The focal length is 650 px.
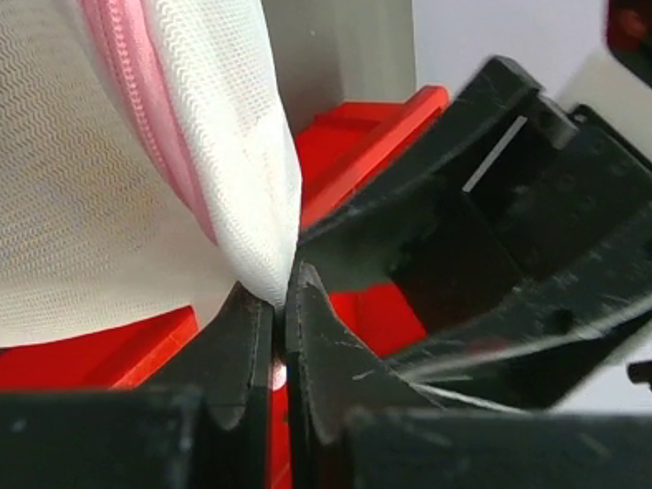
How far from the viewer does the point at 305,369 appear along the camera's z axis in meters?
0.088

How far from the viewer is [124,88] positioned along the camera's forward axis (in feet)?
0.352

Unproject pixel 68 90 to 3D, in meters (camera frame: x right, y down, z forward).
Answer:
(-0.053, -0.032, 0.127)

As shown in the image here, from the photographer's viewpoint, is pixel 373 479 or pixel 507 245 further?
pixel 507 245

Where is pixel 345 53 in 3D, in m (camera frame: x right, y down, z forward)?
(0.014, -0.143, 0.475)

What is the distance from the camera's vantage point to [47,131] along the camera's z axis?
13.3cm

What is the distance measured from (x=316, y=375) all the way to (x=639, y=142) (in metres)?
0.166

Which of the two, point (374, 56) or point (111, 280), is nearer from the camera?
point (111, 280)

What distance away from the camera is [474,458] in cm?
3.3

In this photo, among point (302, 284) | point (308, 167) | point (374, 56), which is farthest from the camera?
point (374, 56)

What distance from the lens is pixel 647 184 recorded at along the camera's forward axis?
196 mm

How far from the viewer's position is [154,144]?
0.113 m

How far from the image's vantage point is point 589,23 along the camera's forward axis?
56.8cm

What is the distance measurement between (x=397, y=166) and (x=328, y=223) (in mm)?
33

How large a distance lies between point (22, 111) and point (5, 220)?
26 mm

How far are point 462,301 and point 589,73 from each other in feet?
0.295

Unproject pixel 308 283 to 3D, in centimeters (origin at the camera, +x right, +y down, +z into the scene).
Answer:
(-0.4, 0.7, 12.9)

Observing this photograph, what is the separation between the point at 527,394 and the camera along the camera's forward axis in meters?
0.212

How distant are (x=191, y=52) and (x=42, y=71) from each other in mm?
37

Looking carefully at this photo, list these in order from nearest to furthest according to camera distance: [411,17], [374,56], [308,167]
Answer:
[308,167]
[374,56]
[411,17]

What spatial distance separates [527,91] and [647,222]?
5.9 centimetres

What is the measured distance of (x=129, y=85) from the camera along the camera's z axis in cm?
10.7

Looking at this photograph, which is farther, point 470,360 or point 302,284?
point 470,360
